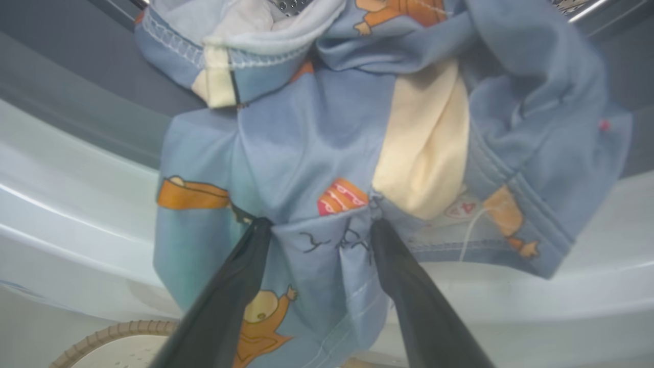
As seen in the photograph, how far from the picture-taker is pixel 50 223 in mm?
119

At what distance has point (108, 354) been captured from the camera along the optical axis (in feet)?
0.666

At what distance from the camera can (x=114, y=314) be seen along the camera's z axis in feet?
0.642

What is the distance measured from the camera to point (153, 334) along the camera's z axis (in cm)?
21.0

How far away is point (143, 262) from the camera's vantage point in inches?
5.29

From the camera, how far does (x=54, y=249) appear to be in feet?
0.412

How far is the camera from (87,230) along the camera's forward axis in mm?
123
